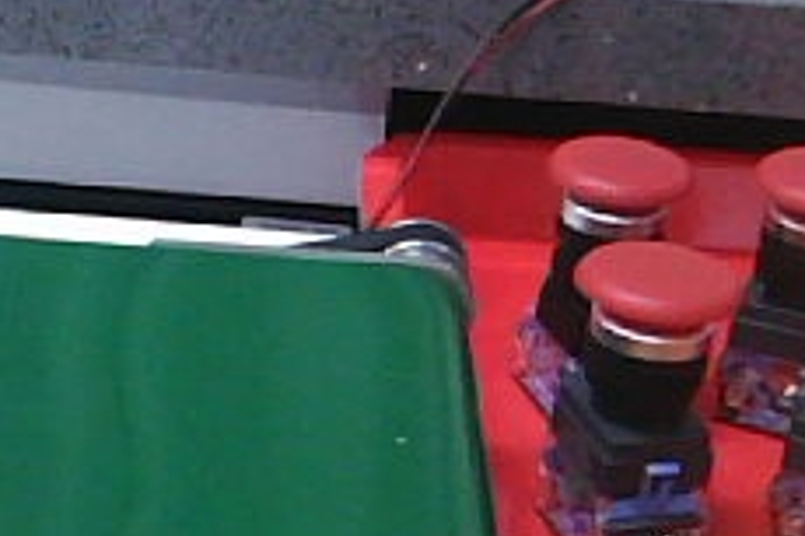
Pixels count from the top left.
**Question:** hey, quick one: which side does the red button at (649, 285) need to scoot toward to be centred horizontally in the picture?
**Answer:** left

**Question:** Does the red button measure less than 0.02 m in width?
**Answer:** no

